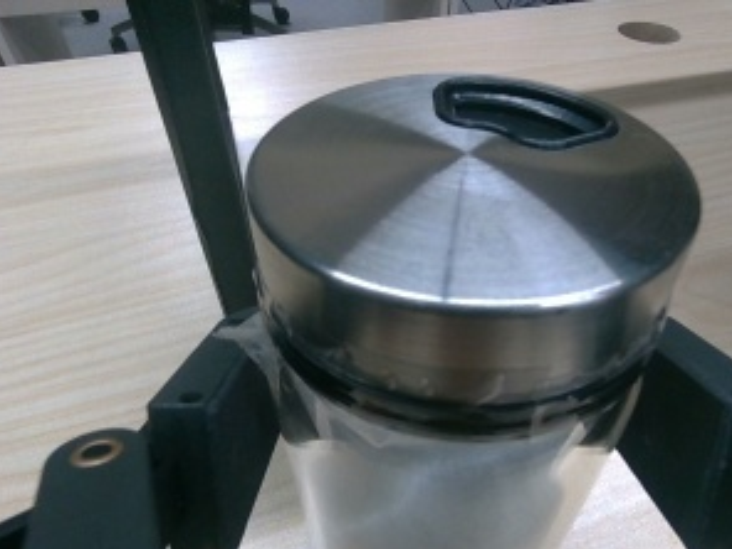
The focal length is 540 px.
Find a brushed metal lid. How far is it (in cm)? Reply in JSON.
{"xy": [476, 206], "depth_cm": 6.3}
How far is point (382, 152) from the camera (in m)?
0.072
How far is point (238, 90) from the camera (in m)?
0.405
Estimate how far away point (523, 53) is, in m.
0.470
